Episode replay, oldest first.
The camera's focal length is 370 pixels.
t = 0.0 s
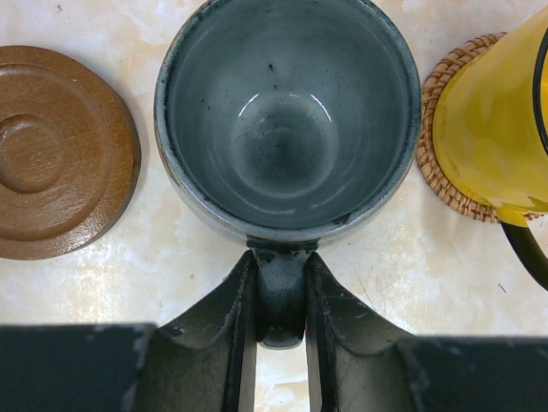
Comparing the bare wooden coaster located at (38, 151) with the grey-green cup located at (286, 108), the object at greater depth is the bare wooden coaster.
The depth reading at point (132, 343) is 1.3 inches.
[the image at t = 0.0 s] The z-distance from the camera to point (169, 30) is 8.0 inches.
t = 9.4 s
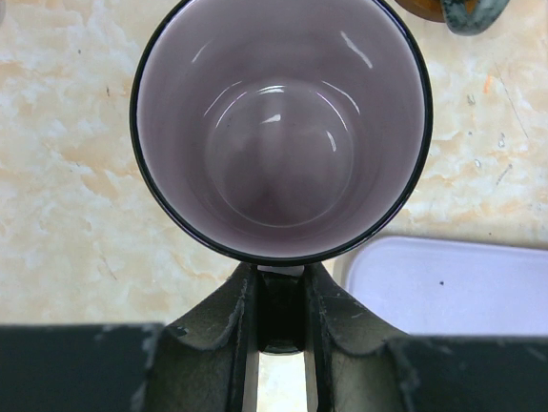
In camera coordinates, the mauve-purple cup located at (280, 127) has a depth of 6.0 inches.
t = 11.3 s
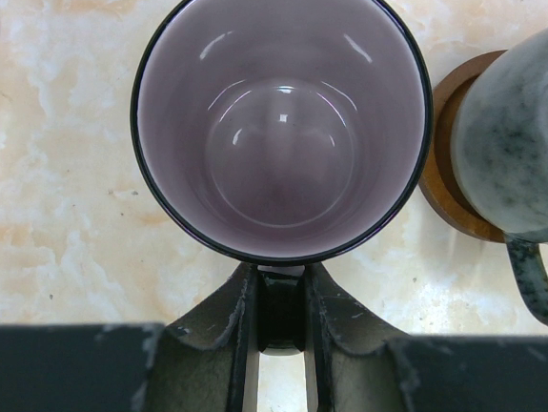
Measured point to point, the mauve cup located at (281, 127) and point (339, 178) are 1.3 inches apart.
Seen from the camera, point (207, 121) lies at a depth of 5.8 inches.
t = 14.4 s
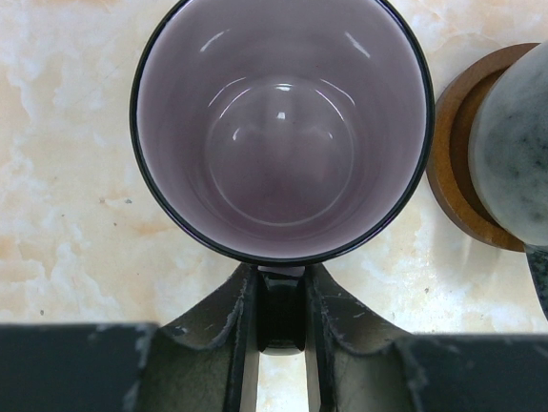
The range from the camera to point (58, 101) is 8.0 inches.
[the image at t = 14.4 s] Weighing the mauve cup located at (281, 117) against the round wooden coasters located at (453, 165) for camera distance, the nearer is the mauve cup.
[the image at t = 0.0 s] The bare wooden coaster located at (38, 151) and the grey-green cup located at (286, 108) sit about 5.6 inches from each other.
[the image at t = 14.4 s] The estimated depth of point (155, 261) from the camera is 7.9 inches.
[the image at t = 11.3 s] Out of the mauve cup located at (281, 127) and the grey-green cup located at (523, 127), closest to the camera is the grey-green cup.
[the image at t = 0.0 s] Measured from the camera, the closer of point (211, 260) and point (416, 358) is point (416, 358).
